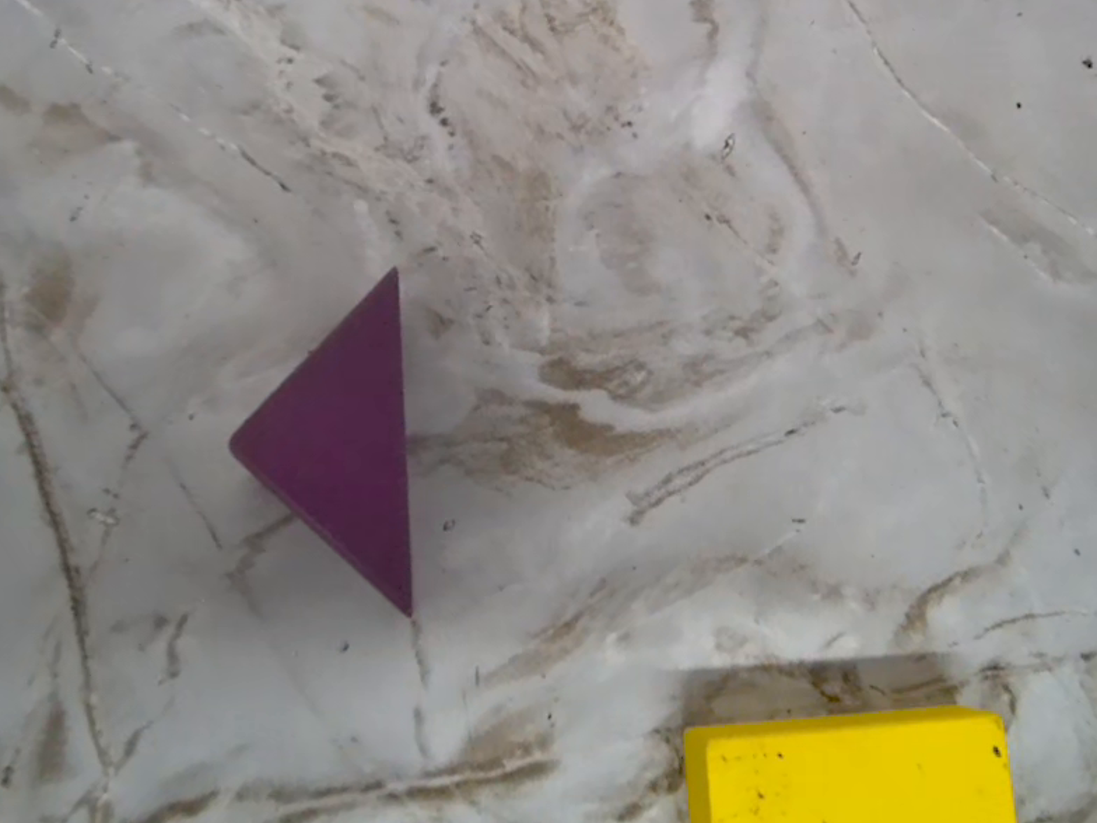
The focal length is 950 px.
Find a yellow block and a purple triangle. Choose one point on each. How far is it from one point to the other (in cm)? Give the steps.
Yellow block: at (845, 806), depth ≈ 17.4 cm
Purple triangle: at (336, 444), depth ≈ 15.9 cm
Difference across the image ≈ 11.0 cm
Depth difference = 17.4 - 15.9 = 1.5 cm
Straight-line distance = √(difference across the image² + depth difference²) = √(11.0² + 1.5²) = 11.1 cm
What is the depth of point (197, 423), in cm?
18.5
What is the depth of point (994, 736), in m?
0.18
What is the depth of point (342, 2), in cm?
20.7
